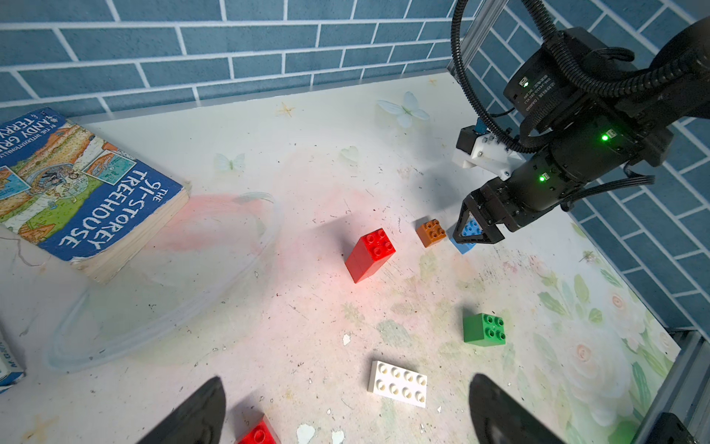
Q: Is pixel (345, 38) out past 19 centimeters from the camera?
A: Yes.
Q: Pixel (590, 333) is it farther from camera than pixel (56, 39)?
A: Yes.
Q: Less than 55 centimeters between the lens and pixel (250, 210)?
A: Yes.
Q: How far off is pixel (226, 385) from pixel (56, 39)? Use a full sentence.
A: Measured in 3D, the distance from pixel (56, 39) to pixel (226, 385) is 41.7 centimeters.
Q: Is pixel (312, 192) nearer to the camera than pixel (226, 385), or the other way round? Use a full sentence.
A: Of pixel (226, 385) and pixel (312, 192), the camera is closer to pixel (226, 385).
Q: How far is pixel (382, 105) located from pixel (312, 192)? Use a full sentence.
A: The 3D distance between pixel (382, 105) and pixel (312, 192) comes to 26.1 centimeters.
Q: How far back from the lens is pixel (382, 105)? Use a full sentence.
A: Pixel (382, 105) has a depth from the camera of 50.7 centimeters.
